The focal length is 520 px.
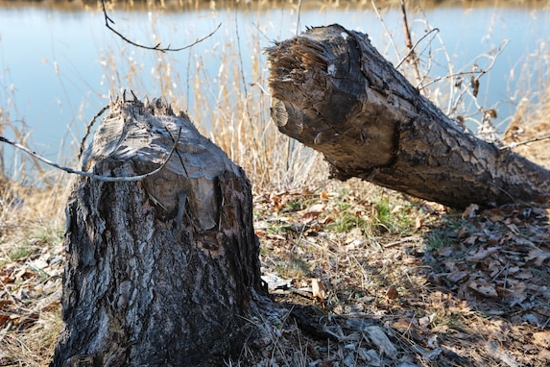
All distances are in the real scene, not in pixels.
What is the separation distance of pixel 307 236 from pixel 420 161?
0.86m

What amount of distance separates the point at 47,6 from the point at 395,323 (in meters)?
12.9

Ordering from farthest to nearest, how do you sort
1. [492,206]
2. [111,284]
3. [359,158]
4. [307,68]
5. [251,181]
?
[251,181]
[492,206]
[359,158]
[307,68]
[111,284]

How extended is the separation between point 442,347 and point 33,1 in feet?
44.8

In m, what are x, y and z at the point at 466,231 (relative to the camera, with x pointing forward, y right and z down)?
(3.21, 1.19, 0.29)

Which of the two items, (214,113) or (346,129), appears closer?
(346,129)

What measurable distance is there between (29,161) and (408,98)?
5074 mm

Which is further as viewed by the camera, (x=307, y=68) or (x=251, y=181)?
(x=251, y=181)

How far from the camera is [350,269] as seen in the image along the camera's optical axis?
288cm

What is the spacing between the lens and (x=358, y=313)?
2.45 metres

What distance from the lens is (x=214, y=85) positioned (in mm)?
6181

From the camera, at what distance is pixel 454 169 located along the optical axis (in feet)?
10.3

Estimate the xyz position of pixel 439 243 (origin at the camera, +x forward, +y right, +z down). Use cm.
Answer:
(316, 100, 37)

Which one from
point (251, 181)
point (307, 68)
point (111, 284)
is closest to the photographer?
point (111, 284)

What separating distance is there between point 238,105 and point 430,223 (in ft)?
7.48

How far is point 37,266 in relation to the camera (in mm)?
3133

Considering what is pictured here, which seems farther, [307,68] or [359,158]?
[359,158]

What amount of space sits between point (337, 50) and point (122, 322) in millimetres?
1430

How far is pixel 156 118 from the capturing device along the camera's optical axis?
217 centimetres

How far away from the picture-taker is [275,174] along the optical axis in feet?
15.0

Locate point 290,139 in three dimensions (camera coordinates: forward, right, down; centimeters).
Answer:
(472, 14, -40)

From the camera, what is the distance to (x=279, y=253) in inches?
121

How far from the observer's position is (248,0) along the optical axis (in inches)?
215
